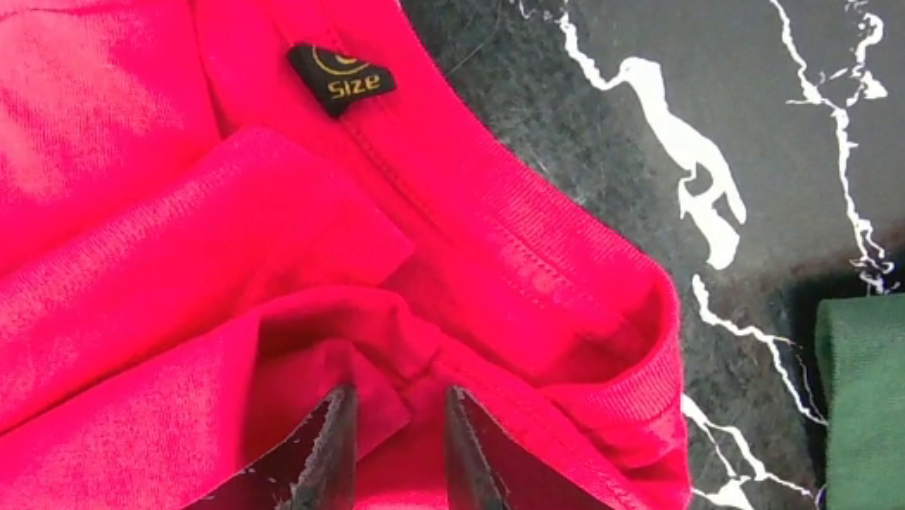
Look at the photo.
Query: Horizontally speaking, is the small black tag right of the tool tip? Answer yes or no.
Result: No
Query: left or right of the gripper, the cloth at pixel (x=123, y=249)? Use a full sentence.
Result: The lateral correction needed for the cloth at pixel (x=123, y=249) is to the left.
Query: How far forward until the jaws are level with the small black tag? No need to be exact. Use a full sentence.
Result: The along-axis distance from the fingertips to the small black tag works out to 4 centimetres.
